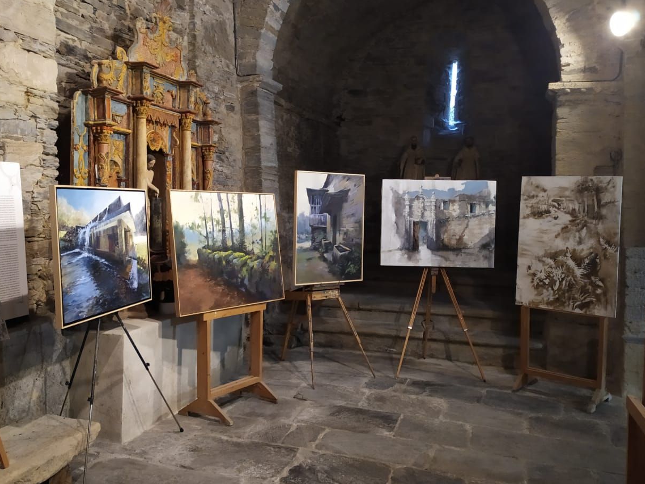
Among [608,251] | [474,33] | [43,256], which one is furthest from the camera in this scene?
[474,33]

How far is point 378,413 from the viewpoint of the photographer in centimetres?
380

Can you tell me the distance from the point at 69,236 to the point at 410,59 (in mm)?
6663

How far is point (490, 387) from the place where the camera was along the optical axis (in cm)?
445

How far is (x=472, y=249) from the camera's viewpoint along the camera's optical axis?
4682 mm

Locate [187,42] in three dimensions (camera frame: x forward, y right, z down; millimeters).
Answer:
(4811, -1186, -1761)

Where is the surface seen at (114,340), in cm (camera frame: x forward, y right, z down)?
(322, -121, 57)

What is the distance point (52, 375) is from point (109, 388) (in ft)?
1.07

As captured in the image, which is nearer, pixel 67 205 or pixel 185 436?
pixel 67 205

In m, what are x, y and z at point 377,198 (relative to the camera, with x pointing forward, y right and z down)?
(8.48, 0.82, -0.66)

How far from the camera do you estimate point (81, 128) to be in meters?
3.36

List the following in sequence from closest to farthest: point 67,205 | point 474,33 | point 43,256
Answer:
point 67,205, point 43,256, point 474,33

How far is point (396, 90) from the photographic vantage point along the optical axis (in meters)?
8.30

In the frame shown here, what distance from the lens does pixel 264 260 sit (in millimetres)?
3903

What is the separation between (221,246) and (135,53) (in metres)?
1.47

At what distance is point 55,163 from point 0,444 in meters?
1.70

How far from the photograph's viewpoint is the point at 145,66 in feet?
12.3

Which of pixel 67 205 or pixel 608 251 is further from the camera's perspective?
pixel 608 251

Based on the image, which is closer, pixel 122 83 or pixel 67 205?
pixel 67 205

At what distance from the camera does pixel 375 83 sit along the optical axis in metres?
8.34

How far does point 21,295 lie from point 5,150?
0.80 metres

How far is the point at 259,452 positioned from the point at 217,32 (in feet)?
12.6

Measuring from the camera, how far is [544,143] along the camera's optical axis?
7.71 m
